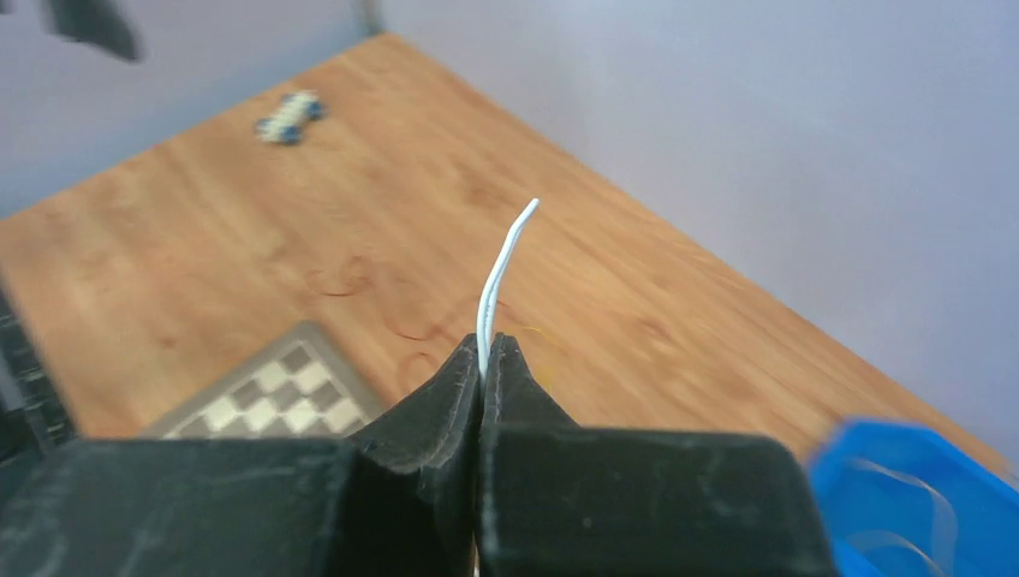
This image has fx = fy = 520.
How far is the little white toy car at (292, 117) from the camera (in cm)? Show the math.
True size ≈ 10.9 cm
Edges: (268, 141), (316, 95)
Size in pixels = √((316 - 268)² + (141 - 95)²) = 66 px
Depth = focal length × true size / size in pixels = 520 × 10.9 / 66 = 85.9 cm
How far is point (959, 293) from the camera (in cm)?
48.5
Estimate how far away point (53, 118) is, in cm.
72.1
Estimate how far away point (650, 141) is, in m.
0.658
